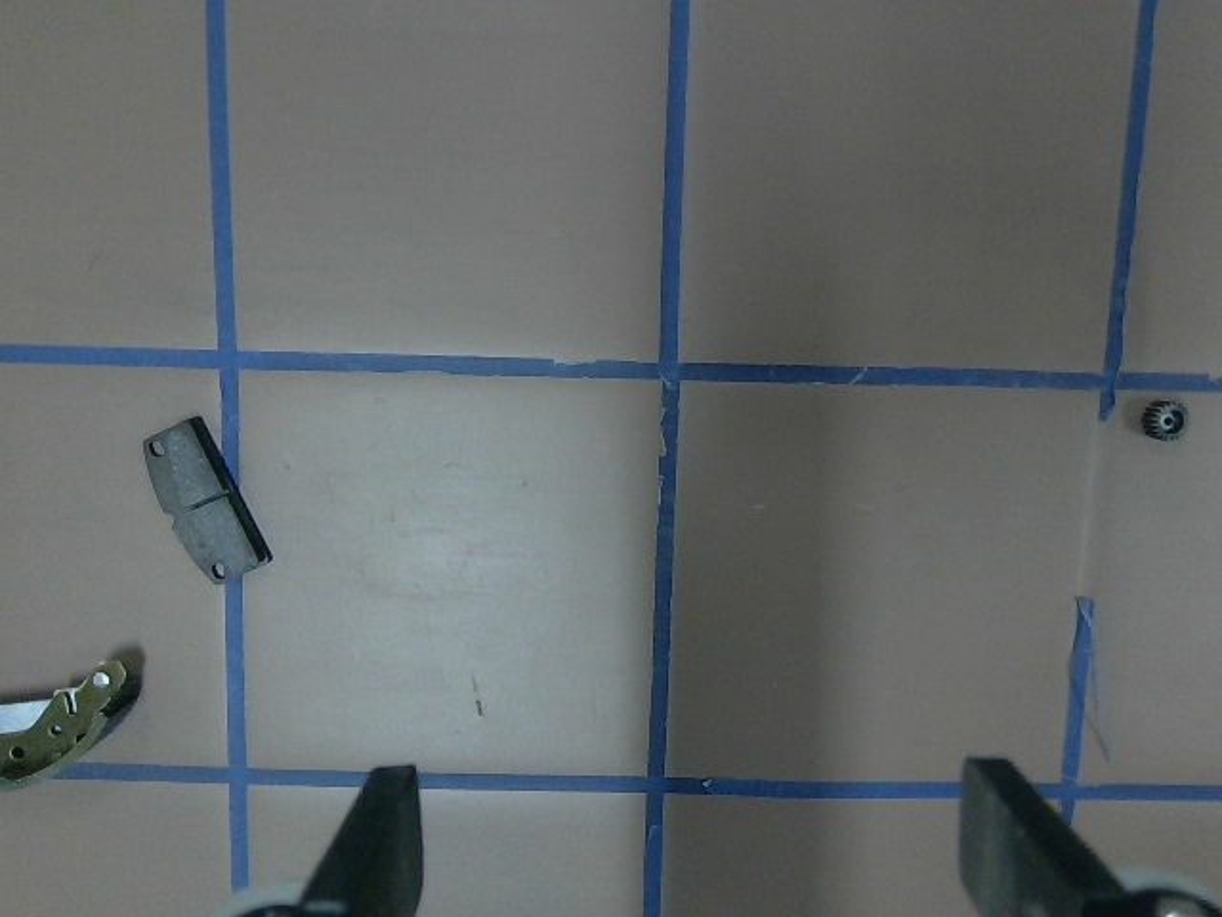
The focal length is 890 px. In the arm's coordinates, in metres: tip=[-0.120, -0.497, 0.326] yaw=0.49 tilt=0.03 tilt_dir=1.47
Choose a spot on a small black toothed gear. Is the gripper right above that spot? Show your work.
Small black toothed gear: pixel (1165, 419)
Where the gripper would land: (632, 513)
Gap right in the image: about 0.292 m
Gap up in the image: about 0.046 m
Image right, in the arm's axes = (cos(yaw), sin(yaw)) = (cos(0.49), sin(0.49)) = (0.882, 0.471)
Image up, in the arm's axes = (-sin(yaw), cos(yaw)) = (-0.471, 0.882)
Move = gap right * image right + gap up * image up = 0.292 * (0.882, 0.471) + 0.046 * (-0.471, 0.882) = (0.236, 0.178) m
Goal = tip + move = (-0.120, -0.497) + (0.236, 0.178) = (0.116, -0.319) m
Length of the move = sqrt(0.236^2 + 0.178^2) = 0.296 m
Lined up (within 0.02 m)? 0.296 >= 0.02, so no
